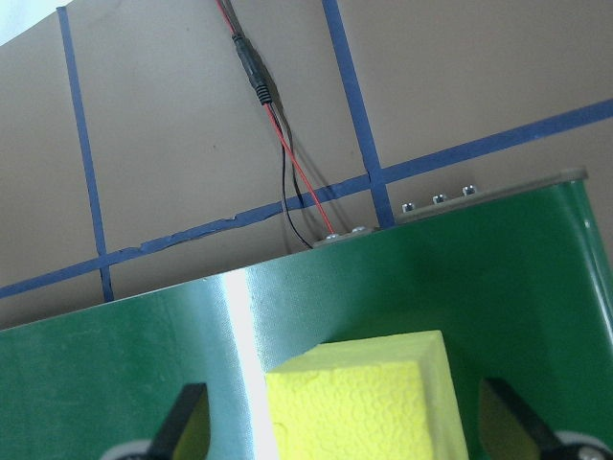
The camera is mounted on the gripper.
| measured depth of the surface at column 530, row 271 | 18.7 cm |
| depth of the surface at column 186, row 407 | 12.8 cm |
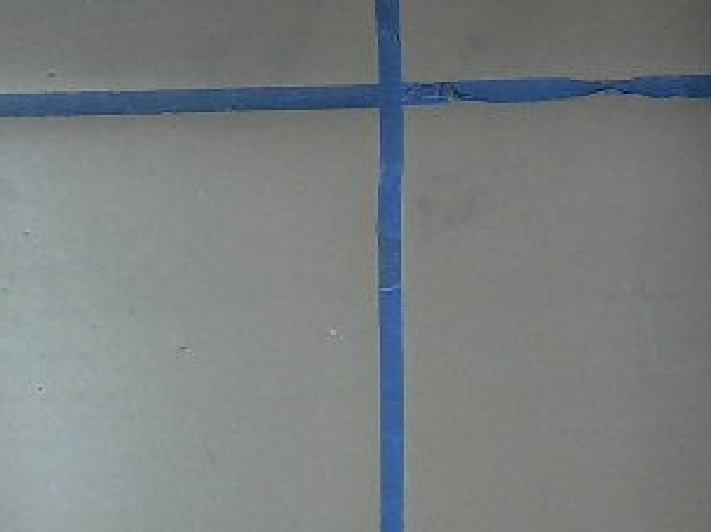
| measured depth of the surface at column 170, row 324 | 48.5 cm |
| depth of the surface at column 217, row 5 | 46.8 cm |
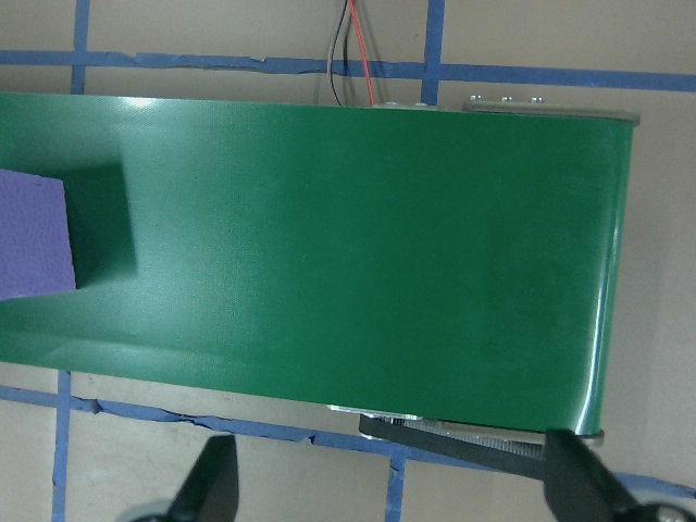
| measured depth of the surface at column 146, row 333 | 26.8 cm |
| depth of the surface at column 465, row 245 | 24.3 cm |
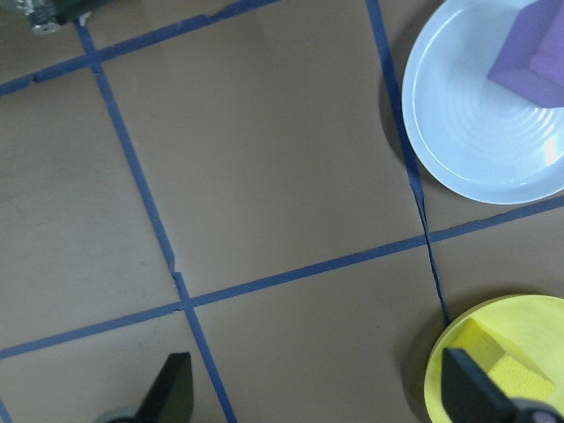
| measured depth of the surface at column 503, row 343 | 36.1 cm |
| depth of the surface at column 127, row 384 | 43.0 cm |
